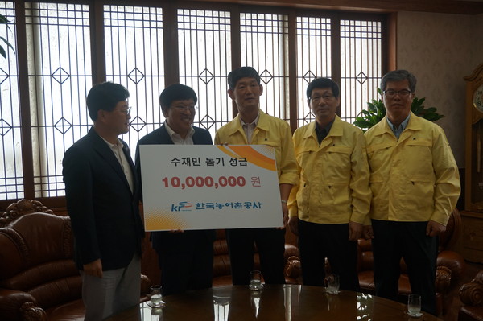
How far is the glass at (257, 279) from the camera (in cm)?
279.7
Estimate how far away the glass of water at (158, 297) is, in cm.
259.5
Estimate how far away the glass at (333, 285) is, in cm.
270.9
